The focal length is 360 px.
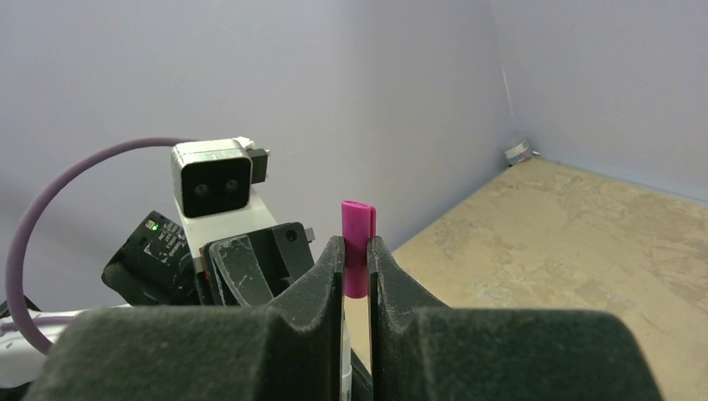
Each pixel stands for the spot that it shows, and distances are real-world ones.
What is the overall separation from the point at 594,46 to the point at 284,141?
1.817 feet

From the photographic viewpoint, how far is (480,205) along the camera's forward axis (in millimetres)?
793

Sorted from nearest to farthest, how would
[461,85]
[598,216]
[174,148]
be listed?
1. [174,148]
2. [598,216]
3. [461,85]

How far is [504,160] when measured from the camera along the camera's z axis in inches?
35.28

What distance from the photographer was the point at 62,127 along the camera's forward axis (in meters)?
0.514

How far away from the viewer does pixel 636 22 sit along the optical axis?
523mm

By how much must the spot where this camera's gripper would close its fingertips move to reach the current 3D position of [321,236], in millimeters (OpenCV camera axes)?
(-79, 50, 607)

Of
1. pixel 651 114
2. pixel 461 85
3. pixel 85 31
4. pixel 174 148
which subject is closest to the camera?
pixel 174 148

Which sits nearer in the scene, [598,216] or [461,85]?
[598,216]

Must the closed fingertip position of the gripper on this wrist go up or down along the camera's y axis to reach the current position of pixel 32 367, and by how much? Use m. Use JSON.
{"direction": "down", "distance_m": 0.142}

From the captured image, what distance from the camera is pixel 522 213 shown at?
2.350 feet

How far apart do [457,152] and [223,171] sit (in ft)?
2.274

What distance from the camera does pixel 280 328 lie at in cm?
3.4

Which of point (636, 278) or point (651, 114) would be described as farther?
point (651, 114)

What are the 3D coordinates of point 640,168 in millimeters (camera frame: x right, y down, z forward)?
(507, -67, 644)

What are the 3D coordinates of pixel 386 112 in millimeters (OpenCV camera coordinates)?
(53, -186, 722)

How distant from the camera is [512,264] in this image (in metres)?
0.631

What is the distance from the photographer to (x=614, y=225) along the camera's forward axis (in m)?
0.603

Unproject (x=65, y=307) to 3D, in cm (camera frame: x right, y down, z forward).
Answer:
(-49.5, 17.2, 59.7)

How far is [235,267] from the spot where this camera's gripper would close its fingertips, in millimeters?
88

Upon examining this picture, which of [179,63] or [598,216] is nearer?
[179,63]

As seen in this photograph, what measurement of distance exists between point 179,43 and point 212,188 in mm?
444

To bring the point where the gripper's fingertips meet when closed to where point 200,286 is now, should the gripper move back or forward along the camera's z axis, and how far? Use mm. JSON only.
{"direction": "forward", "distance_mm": 64}

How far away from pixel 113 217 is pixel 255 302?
0.523 m

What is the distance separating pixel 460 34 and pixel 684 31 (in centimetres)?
36.0

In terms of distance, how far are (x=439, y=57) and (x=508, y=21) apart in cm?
15.4

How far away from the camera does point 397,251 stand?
0.787m
